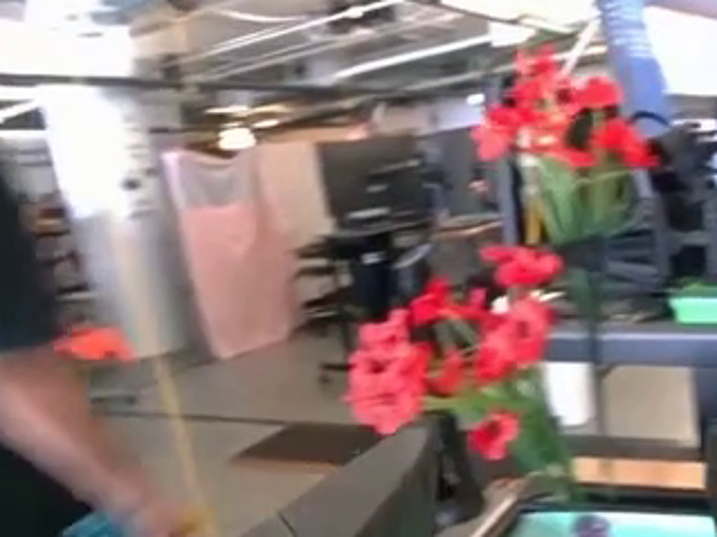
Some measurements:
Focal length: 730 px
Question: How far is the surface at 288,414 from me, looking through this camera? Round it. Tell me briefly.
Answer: The surface at 288,414 sits about 425 centimeters away.

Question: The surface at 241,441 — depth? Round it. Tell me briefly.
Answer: Roughly 397 centimeters.

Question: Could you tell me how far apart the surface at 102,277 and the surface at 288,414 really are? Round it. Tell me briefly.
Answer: My estimate is 230 centimeters.

